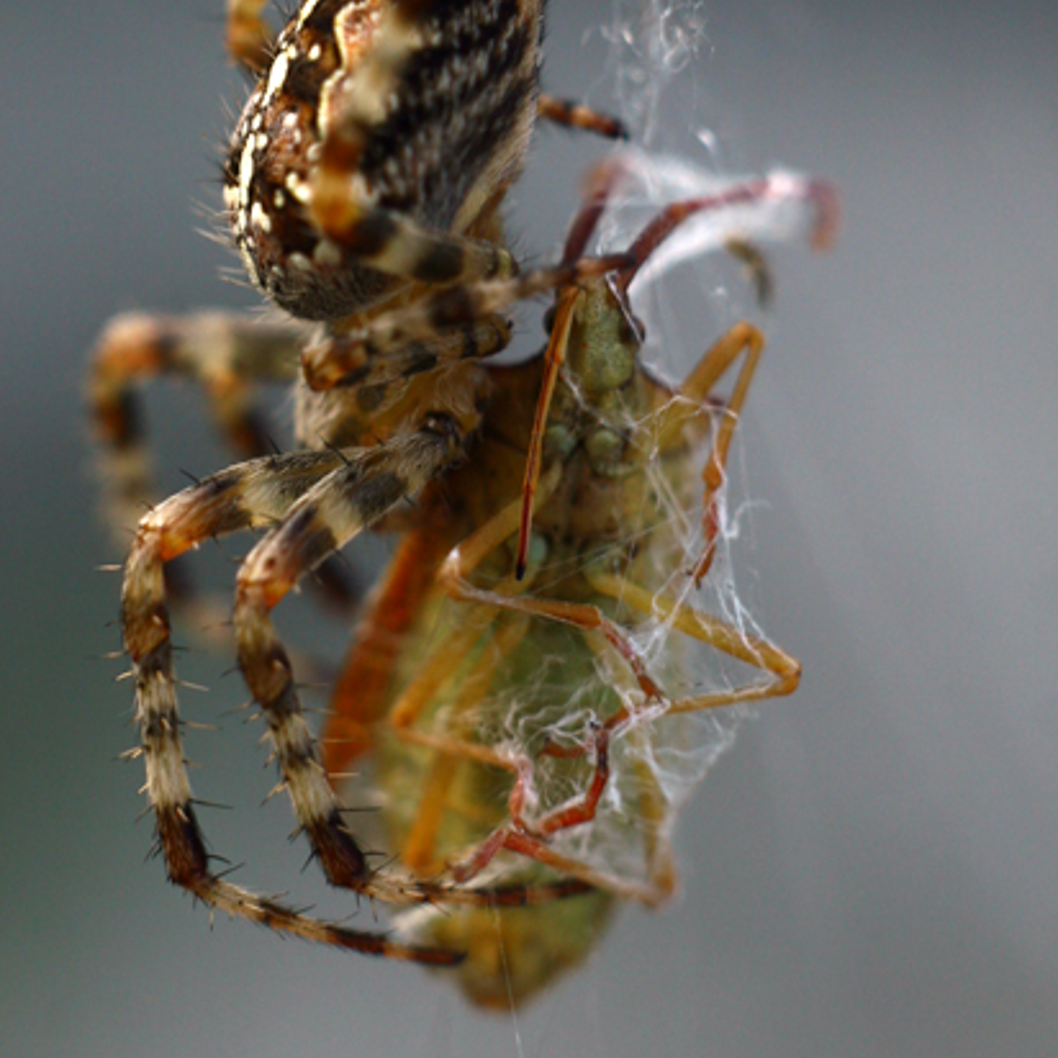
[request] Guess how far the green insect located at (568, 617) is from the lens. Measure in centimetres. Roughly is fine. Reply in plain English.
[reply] From where the picture was taken, the green insect located at (568, 617) is about 3 cm away.
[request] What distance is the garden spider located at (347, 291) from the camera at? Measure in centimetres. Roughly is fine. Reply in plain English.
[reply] The distance between the lens and the garden spider located at (347, 291) is 3 cm.
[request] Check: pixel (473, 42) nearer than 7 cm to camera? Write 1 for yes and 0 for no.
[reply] 1
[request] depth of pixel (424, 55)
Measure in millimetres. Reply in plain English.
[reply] The distance from the camera to pixel (424, 55) is 30 mm.
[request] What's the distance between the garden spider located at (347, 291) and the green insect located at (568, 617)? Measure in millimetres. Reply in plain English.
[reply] The estimated distance from the green insect located at (568, 617) to the garden spider located at (347, 291) is 7 mm.
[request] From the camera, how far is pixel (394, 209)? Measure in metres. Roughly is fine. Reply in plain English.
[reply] From the lens, pixel (394, 209) is about 0.03 m away.
